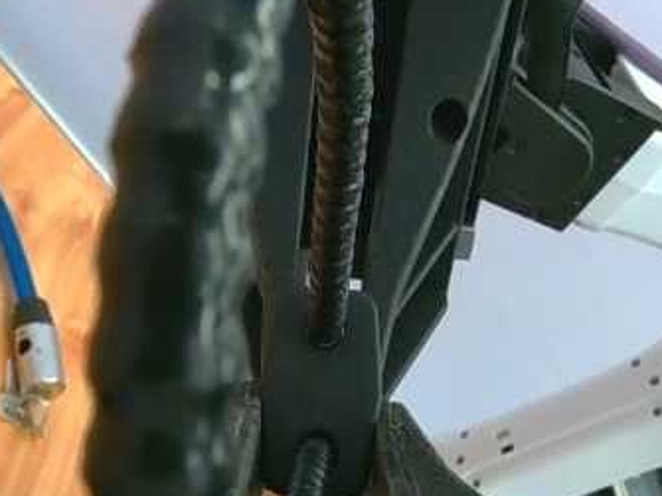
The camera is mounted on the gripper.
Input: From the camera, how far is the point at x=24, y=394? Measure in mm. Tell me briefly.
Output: Estimated at 474 millimetres.
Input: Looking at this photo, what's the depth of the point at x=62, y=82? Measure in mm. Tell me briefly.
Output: Looks like 734 millimetres.
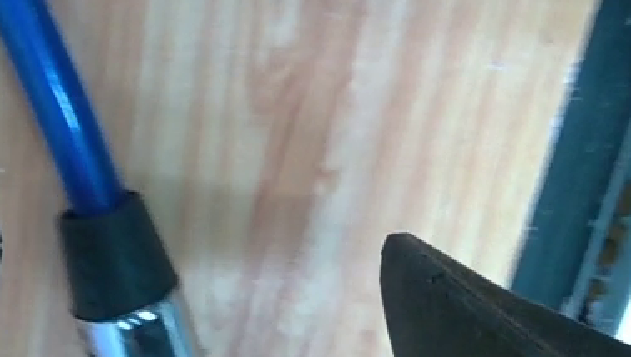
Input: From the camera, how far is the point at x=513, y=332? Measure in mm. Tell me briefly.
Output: Estimated at 96 millimetres.
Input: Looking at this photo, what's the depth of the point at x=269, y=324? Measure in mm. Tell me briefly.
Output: Looks like 184 millimetres.
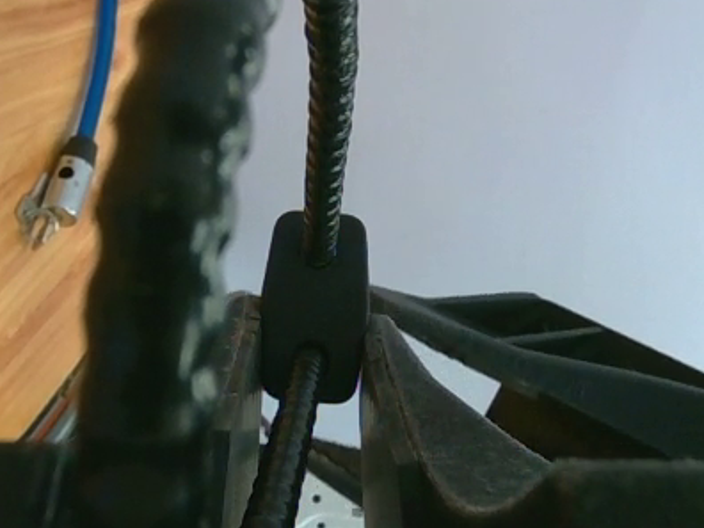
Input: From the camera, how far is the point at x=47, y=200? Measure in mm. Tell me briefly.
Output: Estimated at 467 millimetres.
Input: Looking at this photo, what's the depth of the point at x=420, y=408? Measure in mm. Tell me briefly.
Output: Looks like 94 millimetres.
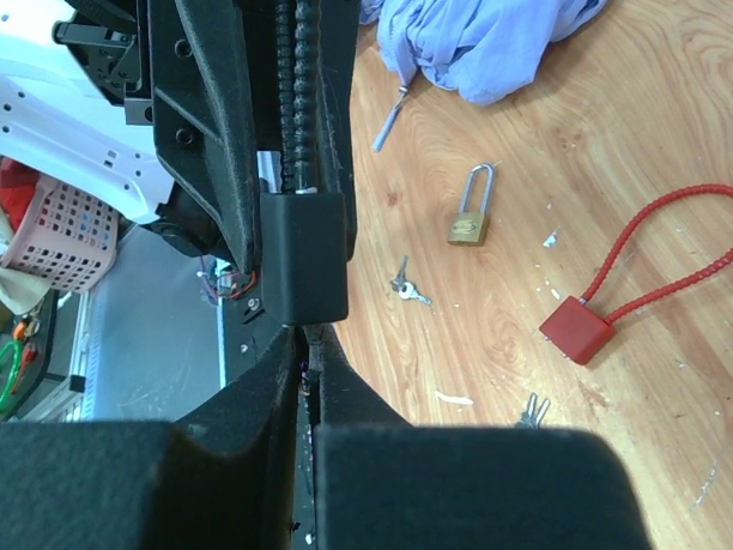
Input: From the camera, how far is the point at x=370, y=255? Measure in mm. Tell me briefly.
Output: Estimated at 507 millimetres.
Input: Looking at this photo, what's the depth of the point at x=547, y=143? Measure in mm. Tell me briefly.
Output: Looks like 417 millimetres.
